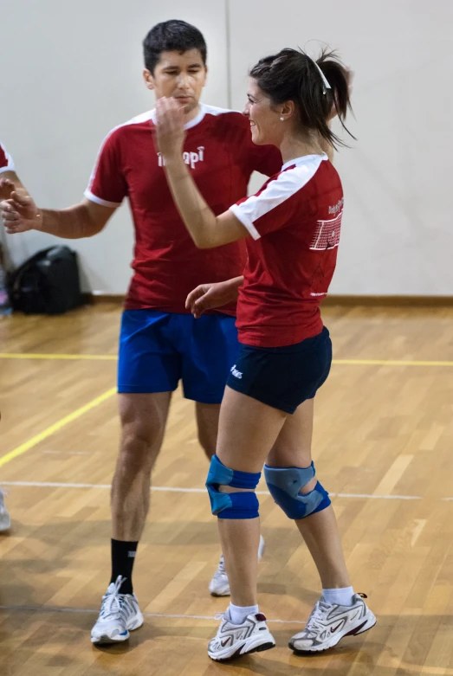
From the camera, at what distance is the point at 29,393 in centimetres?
1131

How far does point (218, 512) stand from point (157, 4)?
1106 centimetres

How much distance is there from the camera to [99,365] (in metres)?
12.5

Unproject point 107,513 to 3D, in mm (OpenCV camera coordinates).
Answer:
(-471, 698, 7695)

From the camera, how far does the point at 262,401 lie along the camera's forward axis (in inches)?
198

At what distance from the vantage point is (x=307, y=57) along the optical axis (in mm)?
4930

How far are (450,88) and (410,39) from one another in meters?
0.50

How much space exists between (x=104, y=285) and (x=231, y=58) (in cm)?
238

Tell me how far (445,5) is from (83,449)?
678cm

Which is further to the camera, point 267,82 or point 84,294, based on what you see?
point 84,294

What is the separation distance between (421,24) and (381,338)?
2891mm

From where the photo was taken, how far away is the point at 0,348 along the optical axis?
13.7 meters

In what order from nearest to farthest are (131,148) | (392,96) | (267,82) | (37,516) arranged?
1. (267,82)
2. (131,148)
3. (37,516)
4. (392,96)

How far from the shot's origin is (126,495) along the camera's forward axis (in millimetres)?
5828

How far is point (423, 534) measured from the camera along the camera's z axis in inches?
278

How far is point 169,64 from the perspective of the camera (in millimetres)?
5691

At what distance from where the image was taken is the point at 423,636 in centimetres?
560

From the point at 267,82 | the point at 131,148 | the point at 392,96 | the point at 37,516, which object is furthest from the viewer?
the point at 392,96

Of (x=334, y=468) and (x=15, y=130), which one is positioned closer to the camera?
(x=334, y=468)

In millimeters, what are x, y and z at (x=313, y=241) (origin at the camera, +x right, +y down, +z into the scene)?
(218, -242, 4879)

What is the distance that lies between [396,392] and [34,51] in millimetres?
6568

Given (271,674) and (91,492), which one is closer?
(271,674)

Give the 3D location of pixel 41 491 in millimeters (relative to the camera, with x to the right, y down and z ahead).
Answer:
(-785, 649, 8211)
